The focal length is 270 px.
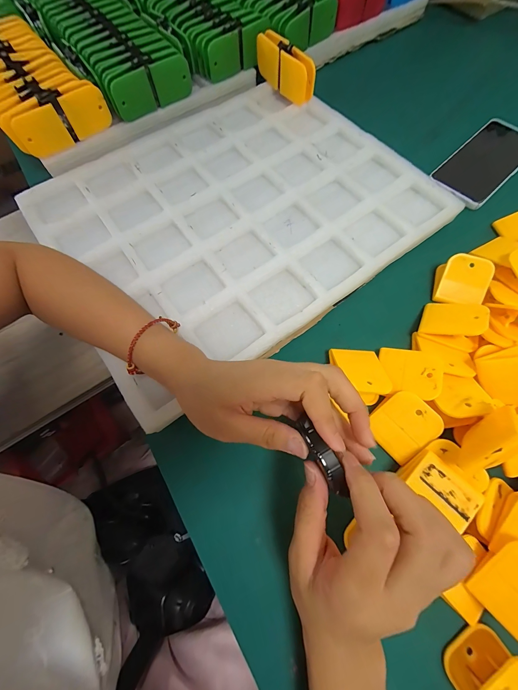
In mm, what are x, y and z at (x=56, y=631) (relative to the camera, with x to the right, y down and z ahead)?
(-148, 209, 202)

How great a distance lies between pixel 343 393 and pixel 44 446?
27.97 inches

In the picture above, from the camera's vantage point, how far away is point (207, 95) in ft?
1.359

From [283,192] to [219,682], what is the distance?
549 mm

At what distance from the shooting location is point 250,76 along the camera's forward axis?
0.425 m

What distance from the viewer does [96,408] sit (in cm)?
64.1

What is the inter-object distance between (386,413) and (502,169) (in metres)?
0.387

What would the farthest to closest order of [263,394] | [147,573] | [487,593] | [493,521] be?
[147,573] > [493,521] > [487,593] > [263,394]

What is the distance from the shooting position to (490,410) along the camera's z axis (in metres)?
0.232

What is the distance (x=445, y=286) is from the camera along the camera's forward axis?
304 mm

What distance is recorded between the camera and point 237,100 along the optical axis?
0.404m

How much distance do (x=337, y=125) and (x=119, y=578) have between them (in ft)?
2.186

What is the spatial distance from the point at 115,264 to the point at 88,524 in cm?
28.6

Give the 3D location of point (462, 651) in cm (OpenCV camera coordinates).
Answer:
(15.0, 22.5, 20.6)

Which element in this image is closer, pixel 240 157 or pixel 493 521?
pixel 493 521

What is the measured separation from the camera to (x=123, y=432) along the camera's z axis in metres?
0.641

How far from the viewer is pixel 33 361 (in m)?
0.394

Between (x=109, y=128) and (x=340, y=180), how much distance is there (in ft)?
1.087

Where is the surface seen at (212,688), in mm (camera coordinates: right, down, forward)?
(-49, 358, 291)

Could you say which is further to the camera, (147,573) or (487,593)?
(147,573)

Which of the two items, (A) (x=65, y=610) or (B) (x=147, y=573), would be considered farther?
(B) (x=147, y=573)

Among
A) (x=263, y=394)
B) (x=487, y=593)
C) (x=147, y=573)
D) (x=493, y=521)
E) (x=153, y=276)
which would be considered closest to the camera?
(x=263, y=394)

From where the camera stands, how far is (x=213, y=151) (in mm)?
370
